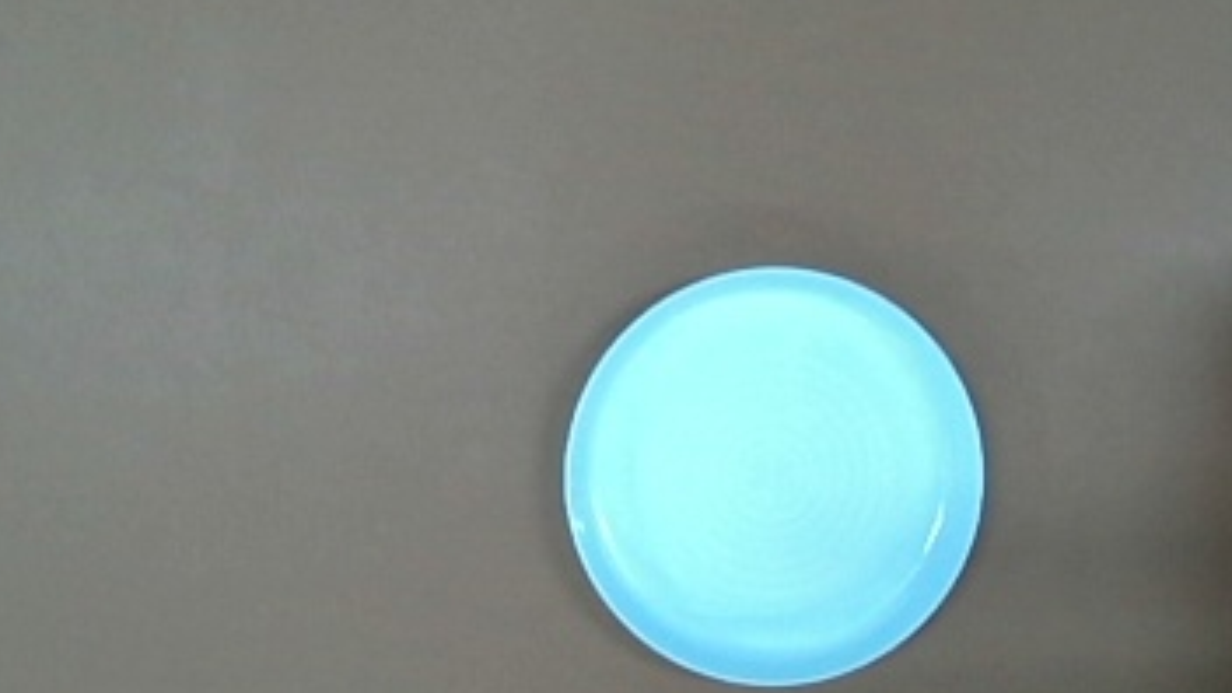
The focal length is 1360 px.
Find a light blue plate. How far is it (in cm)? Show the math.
Position in the image: (778, 446)
Edges: (773, 267), (773, 684)
Size in the image = 684 − 267 = 417 px
Real size ≈ 18.6 cm
Distance = focal length × real size / size in the image = 1360 × 18.6 / 417 = 60.7 cm
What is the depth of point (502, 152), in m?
0.611
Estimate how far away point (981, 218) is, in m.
0.619
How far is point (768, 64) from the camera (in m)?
0.613
